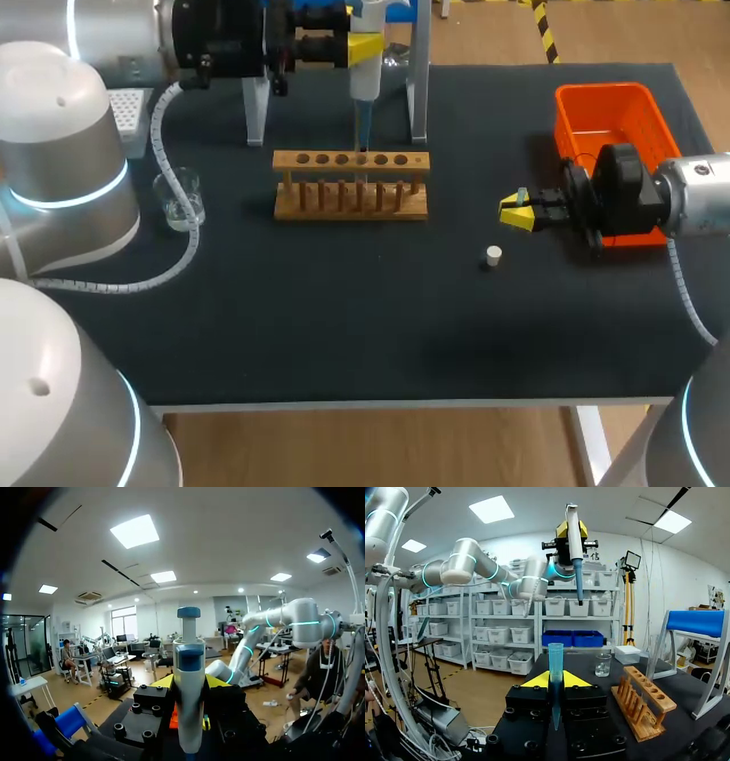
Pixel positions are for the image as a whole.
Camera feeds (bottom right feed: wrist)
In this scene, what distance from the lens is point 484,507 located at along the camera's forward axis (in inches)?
58.67

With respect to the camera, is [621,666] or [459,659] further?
[459,659]

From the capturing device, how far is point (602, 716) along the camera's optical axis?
0.070m

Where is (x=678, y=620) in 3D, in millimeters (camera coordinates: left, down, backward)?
(-436, -8, -334)

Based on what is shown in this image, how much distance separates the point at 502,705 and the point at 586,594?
1.981 m

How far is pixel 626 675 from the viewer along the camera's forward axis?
0.504 m

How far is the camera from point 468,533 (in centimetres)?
225.5

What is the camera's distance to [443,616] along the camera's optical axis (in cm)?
224.0

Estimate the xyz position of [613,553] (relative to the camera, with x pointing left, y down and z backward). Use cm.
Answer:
(-124.3, -133.3, -228.3)

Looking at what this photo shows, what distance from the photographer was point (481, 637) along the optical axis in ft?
7.211

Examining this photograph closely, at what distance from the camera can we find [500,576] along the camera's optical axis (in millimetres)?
728

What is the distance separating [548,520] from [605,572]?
138.5cm

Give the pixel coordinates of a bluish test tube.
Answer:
(554, 673)

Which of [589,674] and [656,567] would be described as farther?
[656,567]

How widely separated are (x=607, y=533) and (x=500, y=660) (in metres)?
3.016

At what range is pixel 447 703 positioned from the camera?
3.752ft

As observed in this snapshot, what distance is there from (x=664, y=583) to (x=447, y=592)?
4.407 meters

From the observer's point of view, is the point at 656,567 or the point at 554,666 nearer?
the point at 554,666
